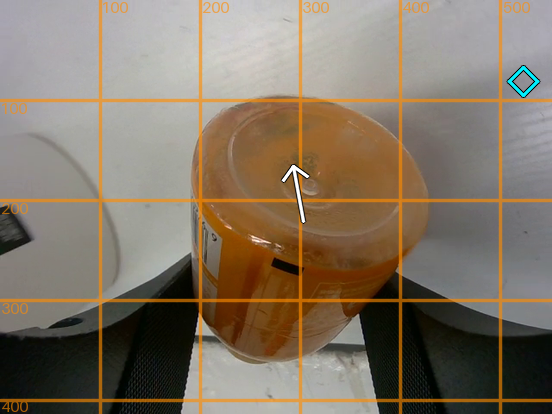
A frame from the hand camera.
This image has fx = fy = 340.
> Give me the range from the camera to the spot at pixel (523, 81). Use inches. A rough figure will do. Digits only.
5
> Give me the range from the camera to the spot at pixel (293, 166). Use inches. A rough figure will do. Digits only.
3
